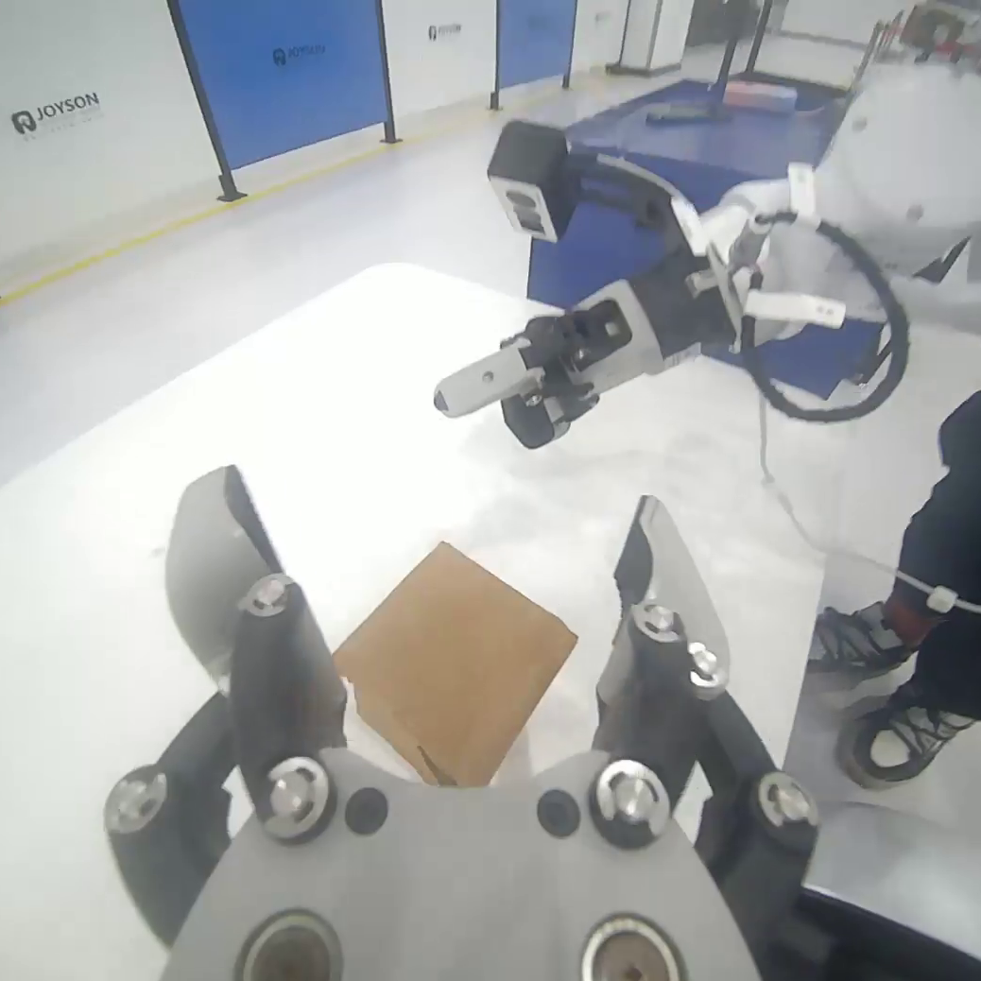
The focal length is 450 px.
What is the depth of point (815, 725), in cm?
87.5
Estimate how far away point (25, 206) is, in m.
2.04
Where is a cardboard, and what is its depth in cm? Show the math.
Pixel: (456, 660)
Endpoints: (370, 617), (525, 722)
Apparent span = √((525 - 370)² + (722 - 617)²) = 187 px
Actual span ≈ 8.3 cm
Distance = focal length · actual span / apparent span = 450 · 8.3 / 187 = 20.0 cm
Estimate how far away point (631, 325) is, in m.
0.22
